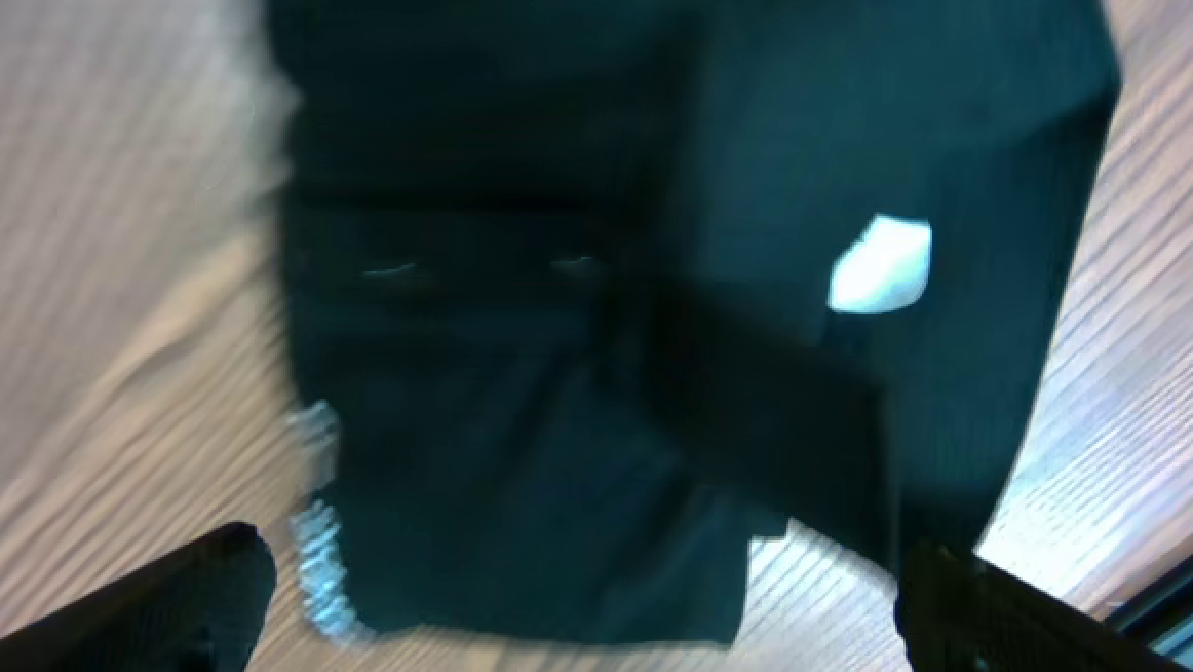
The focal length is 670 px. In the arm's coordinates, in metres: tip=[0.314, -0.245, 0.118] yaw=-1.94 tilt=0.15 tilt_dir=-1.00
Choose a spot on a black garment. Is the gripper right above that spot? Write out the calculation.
Black garment: pixel (608, 134)
Going straight down, the gripper lands at: (548, 300)
Offset right in the image: about 0.018 m
Offset up in the image: about 0.051 m
Image right, in the arm's axes = (cos(yaw), sin(yaw)) = (cos(-1.94), sin(-1.94)) = (-0.361, -0.933)
Image up, in the arm's axes = (-sin(yaw), cos(yaw)) = (0.933, -0.361)
Move = offset right * image right + offset up * image up = 0.018 * (-0.361, -0.933) + 0.051 * (0.933, -0.361) = (0.041, -0.035) m
New position = tip + move = (0.314, -0.245) + (0.041, -0.035) = (0.355, -0.280) m
Length of the move = sqrt(0.041^2 + (-0.035)^2) = 0.054 m
Lined up (within 0.02 m)? 0.054 >= 0.02, so no
